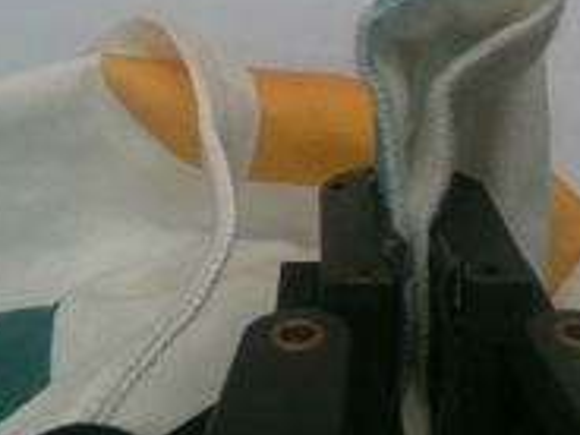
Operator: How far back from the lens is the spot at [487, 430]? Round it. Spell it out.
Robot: eight centimetres
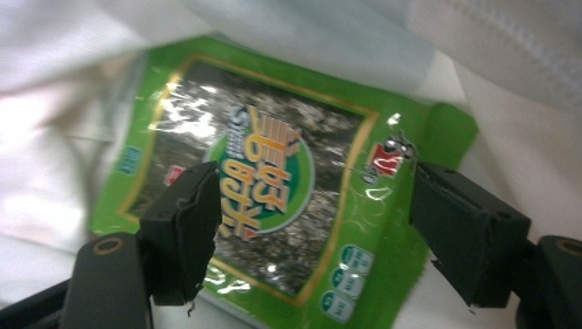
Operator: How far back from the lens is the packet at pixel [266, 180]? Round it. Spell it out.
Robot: thirteen centimetres
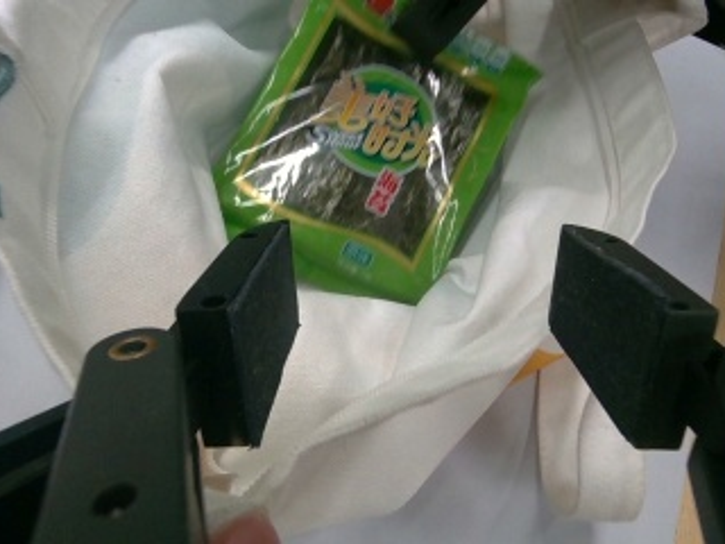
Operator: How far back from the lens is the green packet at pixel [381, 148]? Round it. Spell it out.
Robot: twenty-two centimetres
